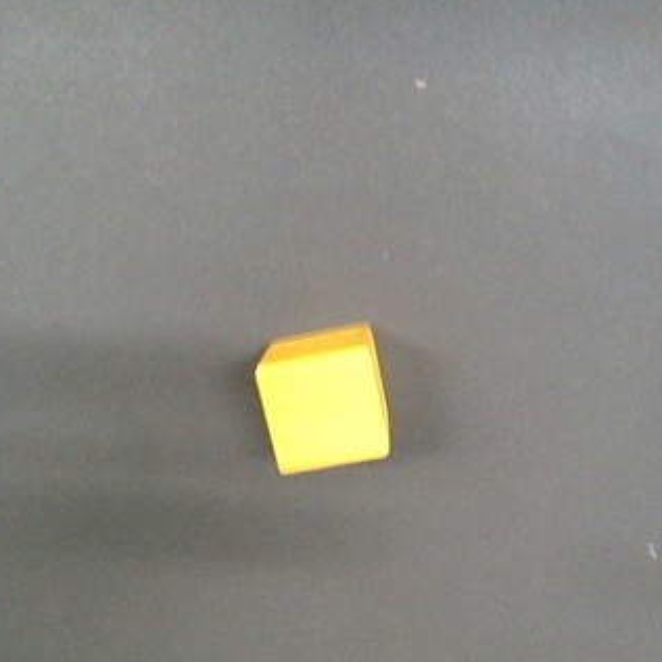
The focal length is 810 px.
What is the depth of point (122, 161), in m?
0.365
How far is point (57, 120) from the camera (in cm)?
36.0
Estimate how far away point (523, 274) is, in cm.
37.8
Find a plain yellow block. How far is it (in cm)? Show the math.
Pixel: (318, 381)
Edges: (264, 411), (383, 389)
Apparent size = sqrt((383 - 264)**2 + (411 - 389)**2) = 121 px
Real size ~ 5.1 cm
Depth = focal length * real size / apparent size = 810 * 5.1 / 121 = 34.1 cm
